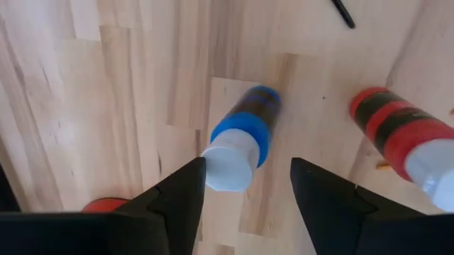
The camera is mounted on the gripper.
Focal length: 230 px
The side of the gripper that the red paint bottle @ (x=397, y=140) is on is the right.
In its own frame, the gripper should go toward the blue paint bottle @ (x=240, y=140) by 0.5 centimetres left and 1.3 centimetres up.
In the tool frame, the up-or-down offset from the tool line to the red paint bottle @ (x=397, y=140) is 0.8 centimetres up.
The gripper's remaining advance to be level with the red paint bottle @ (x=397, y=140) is 1.7 centimetres.
